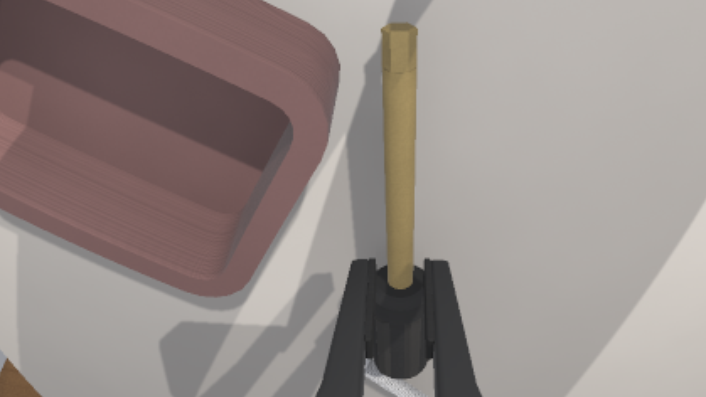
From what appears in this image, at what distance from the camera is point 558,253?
0.17 meters

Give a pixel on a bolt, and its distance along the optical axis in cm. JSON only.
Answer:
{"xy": [396, 387], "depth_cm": 20.8}

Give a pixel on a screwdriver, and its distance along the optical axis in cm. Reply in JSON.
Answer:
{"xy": [400, 160], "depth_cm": 12.8}

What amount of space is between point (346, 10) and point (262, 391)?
0.19 metres

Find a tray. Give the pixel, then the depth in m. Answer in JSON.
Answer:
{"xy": [117, 101], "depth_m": 0.134}

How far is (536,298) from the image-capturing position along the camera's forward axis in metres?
0.18

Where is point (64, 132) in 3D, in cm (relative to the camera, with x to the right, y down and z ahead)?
(-9.2, -2.2, 14.1)

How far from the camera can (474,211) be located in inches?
6.18

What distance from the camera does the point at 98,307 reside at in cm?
20.0

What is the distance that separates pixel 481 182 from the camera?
150 mm

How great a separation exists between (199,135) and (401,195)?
0.06 m

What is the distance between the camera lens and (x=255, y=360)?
0.712ft

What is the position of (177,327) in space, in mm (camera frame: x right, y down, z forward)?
(-77, 55, 205)

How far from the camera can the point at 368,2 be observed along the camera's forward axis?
0.12 meters

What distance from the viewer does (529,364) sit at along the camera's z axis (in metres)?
0.21

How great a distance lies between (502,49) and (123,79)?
10.4 cm
